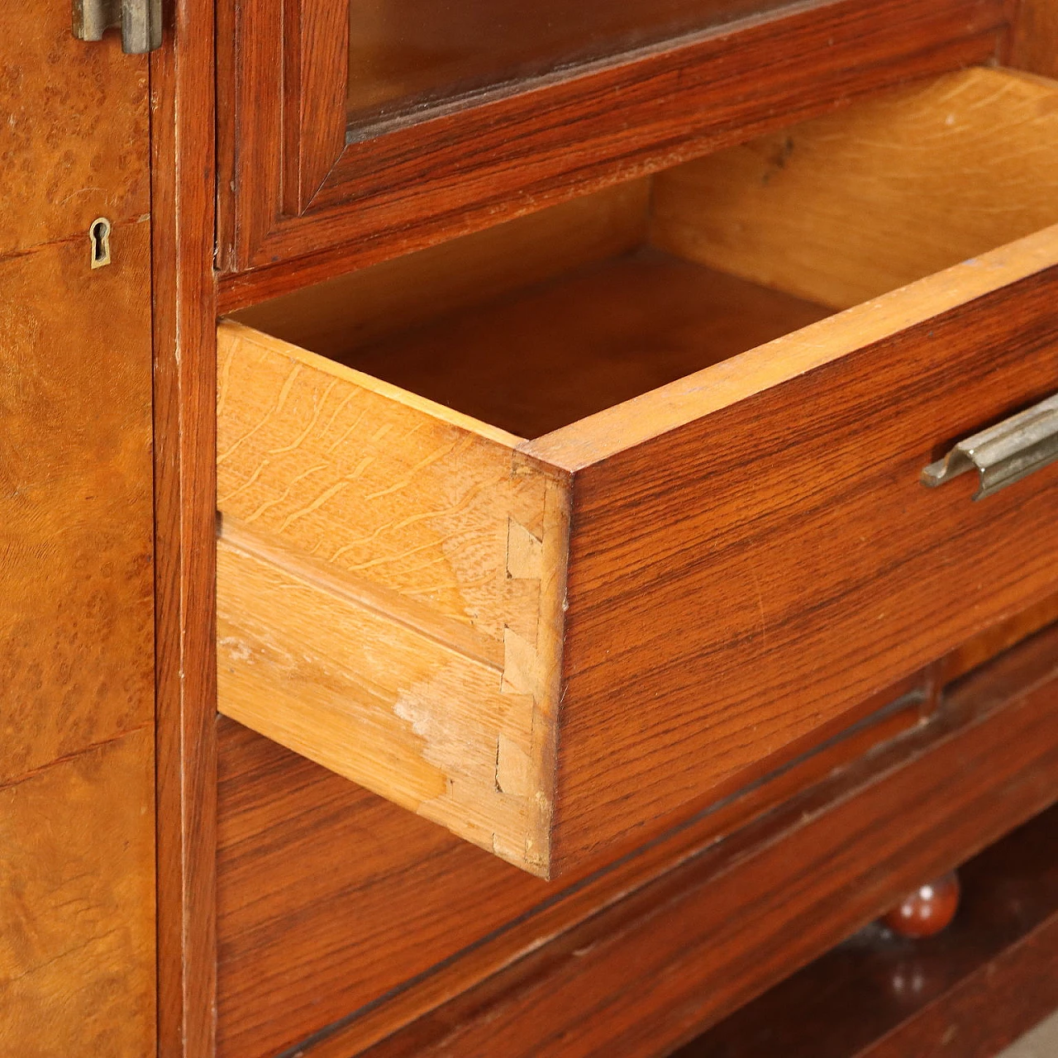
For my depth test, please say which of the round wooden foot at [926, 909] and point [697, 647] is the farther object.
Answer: The round wooden foot at [926, 909] is deeper.
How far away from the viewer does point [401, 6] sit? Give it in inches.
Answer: I'd say 38 inches.
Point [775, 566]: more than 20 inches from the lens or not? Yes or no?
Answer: yes
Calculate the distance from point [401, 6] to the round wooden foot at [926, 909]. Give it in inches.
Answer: roughly 27 inches
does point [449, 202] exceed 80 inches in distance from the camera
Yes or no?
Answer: no
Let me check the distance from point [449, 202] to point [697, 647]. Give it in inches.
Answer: Straight line: 7 inches.
